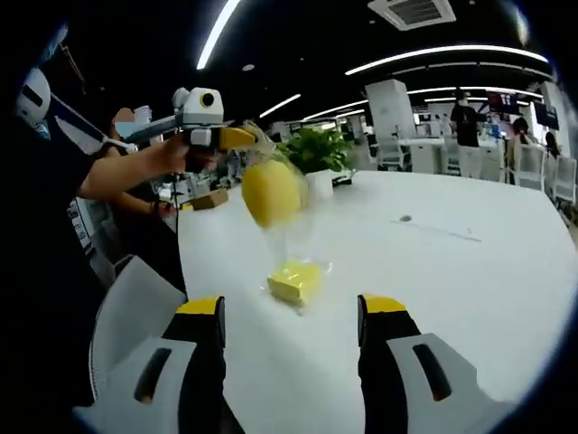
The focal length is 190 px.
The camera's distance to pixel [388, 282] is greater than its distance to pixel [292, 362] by 95 mm.
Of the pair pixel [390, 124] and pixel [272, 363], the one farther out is pixel [390, 124].
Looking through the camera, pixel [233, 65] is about 2605 mm away.
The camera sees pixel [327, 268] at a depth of 402 mm.
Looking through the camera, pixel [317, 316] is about 288 mm away.
